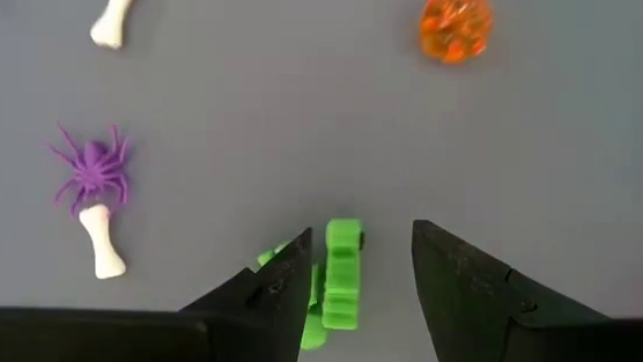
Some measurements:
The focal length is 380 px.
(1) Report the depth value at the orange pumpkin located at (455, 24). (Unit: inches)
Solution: 4.8 inches.
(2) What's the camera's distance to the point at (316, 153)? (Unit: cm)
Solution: 13.1 centimeters.
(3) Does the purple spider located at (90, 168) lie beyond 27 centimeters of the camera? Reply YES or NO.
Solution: NO.
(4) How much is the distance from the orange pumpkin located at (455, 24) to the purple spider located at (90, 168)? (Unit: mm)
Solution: 131 millimeters.
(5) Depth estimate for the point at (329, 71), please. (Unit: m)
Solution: 0.129 meters.
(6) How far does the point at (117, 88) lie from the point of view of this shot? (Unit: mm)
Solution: 129 millimeters.
